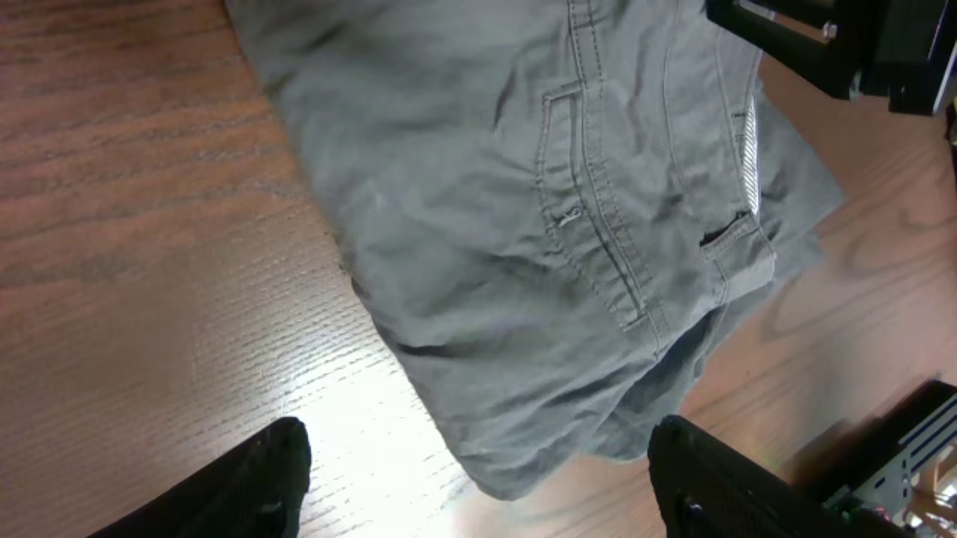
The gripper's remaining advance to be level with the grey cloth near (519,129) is 19.1 centimeters.
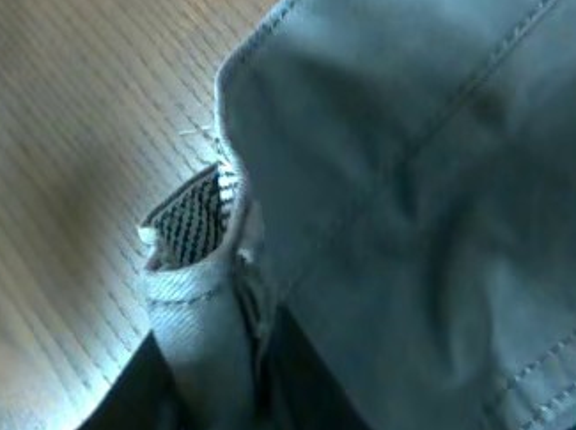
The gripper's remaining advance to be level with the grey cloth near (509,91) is 4.7 centimeters.
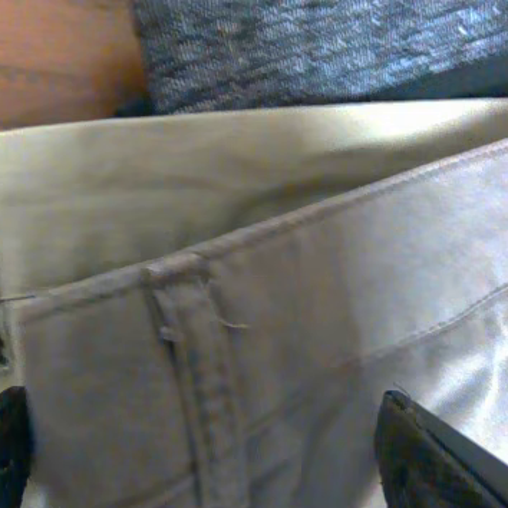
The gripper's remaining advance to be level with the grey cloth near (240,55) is 4.9 centimeters.
